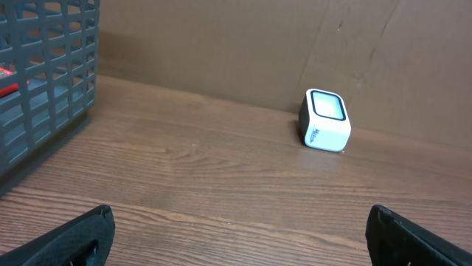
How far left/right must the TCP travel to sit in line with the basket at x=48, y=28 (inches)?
left 7.8 inches
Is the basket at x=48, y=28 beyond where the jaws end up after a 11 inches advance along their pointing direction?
no
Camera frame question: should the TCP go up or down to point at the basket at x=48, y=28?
up
